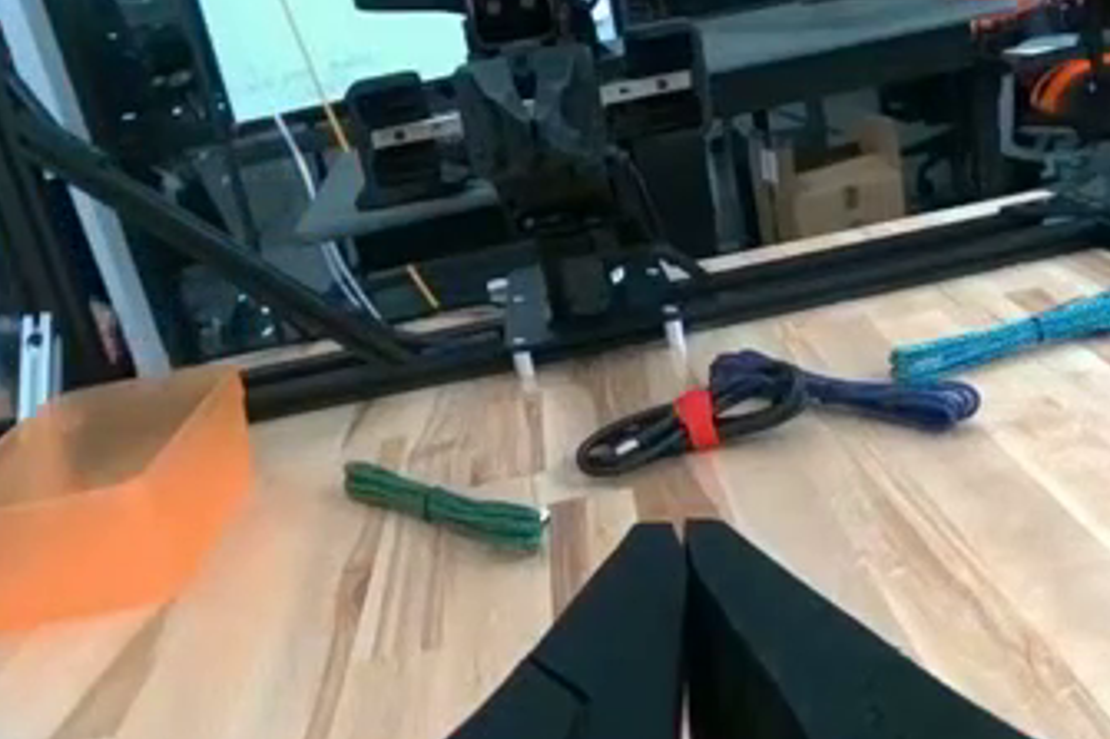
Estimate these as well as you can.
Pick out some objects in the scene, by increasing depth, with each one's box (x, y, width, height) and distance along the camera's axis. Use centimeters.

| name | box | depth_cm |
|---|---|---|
| green cable bundle | [345, 461, 202, 92] | 51.9 |
| dark blue cable bundle | [709, 351, 272, 80] | 53.2 |
| black cable bundle | [577, 361, 231, 116] | 58.4 |
| cardboard box | [755, 116, 153, 126] | 332.5 |

